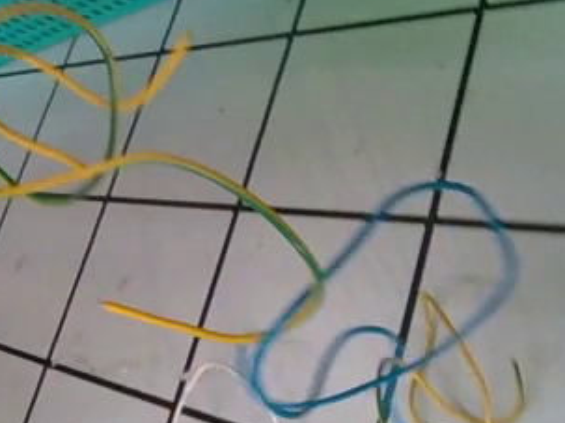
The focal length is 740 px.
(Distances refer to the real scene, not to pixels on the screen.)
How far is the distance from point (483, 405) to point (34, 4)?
1.156ft

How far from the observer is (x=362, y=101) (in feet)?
1.15

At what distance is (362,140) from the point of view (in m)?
0.34

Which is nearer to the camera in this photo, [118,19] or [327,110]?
[327,110]

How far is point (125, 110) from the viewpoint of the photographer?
0.45m

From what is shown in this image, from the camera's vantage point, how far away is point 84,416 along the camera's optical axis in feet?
1.20

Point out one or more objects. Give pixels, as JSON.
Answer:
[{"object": "cables", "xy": [314, 299]}]

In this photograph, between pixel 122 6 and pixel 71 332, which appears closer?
pixel 71 332

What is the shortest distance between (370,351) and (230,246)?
92mm

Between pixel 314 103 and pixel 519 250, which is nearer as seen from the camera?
pixel 519 250

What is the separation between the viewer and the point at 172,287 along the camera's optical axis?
36.8cm

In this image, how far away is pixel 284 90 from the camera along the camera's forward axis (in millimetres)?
381

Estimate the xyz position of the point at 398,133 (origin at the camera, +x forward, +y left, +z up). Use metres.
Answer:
(0.333, -0.049, 0.034)

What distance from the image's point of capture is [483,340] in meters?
0.28

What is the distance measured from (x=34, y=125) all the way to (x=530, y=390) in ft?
1.22

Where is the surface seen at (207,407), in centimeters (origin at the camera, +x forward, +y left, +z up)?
(32.7, 3.3, -8.7)

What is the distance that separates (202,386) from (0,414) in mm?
144

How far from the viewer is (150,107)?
0.44 meters
